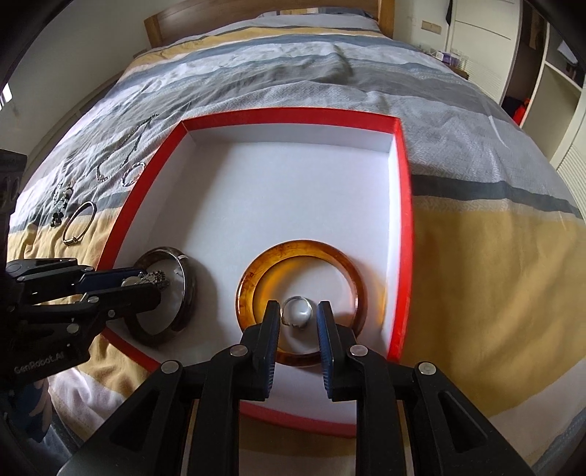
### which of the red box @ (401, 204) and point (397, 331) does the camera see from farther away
The red box @ (401, 204)

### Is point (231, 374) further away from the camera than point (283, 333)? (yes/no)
No

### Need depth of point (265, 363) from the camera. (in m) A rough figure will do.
Around 0.07 metres

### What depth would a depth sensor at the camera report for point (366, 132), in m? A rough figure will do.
Around 0.16 metres

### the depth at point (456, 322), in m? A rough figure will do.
Around 0.11 metres

